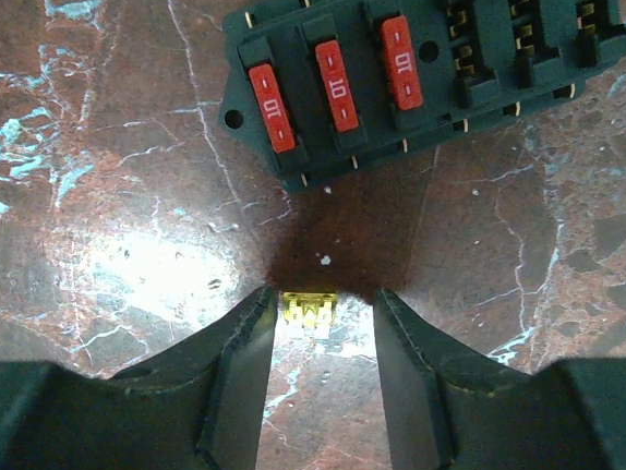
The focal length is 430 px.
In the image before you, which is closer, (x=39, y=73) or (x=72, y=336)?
(x=39, y=73)

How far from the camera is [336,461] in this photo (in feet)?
0.588

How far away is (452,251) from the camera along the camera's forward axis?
0.480 feet

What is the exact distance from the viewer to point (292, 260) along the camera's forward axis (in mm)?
148

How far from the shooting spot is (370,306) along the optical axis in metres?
0.154

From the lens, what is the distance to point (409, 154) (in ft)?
0.442

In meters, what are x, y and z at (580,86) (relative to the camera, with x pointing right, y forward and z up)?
(0.076, 0.119, 0.042)

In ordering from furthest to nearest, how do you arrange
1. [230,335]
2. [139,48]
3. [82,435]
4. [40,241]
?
[40,241] > [139,48] > [230,335] > [82,435]

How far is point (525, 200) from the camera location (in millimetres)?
140

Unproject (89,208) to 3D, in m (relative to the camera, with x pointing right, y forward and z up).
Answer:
(-0.073, 0.142, 0.009)

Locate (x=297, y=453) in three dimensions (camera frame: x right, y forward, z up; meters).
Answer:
(-0.007, 0.178, -0.092)

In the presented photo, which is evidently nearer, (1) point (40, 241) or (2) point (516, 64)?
(2) point (516, 64)

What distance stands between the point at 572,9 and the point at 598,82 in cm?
4.1

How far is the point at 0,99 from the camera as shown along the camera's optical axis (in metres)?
0.131

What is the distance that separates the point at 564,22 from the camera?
9.8cm

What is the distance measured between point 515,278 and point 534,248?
0.013m

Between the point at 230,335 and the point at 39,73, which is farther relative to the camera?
the point at 39,73

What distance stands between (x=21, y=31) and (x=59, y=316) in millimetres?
93

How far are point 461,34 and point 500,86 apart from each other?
1.6cm

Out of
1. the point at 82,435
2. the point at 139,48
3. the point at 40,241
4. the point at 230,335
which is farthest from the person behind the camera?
the point at 40,241

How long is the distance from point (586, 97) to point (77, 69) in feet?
0.502

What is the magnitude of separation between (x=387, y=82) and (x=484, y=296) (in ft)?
0.295

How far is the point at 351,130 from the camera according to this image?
10.0 cm
